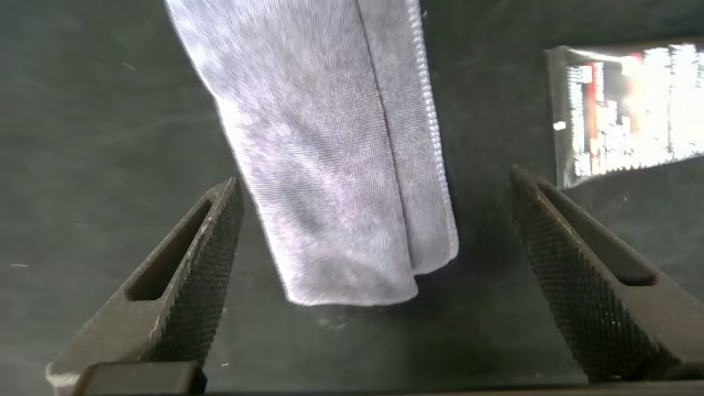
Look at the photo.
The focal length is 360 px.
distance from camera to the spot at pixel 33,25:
17.6 centimetres.
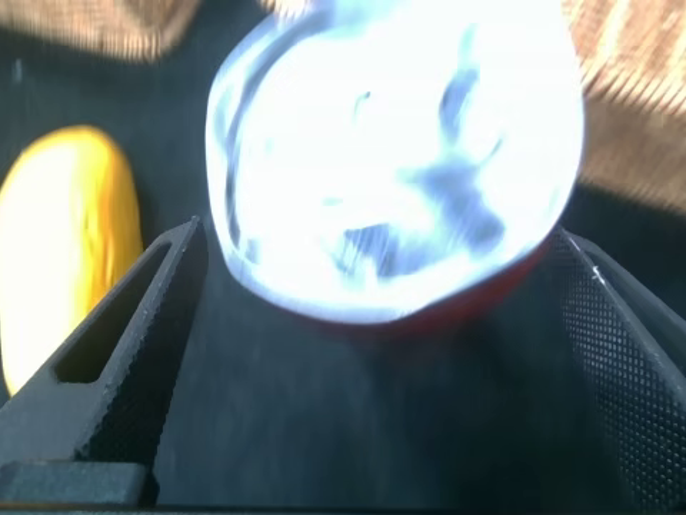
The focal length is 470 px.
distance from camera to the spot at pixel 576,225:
19.8 centimetres.
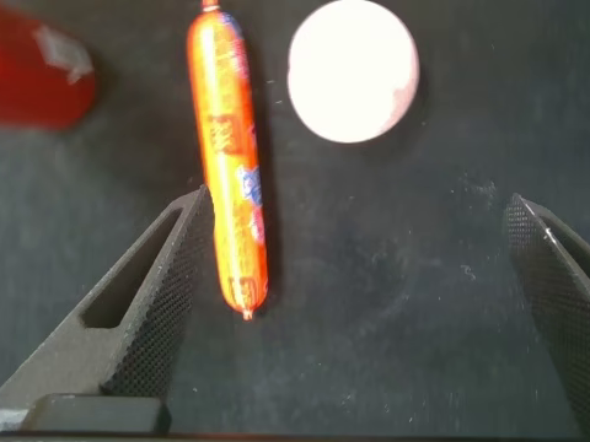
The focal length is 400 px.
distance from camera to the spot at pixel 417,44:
21.8 centimetres.
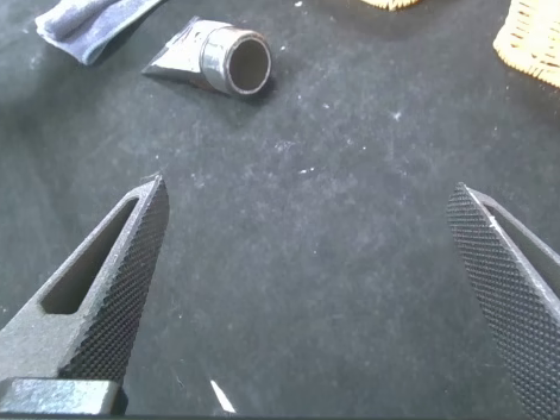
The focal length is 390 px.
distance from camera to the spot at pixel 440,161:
23.7 centimetres.
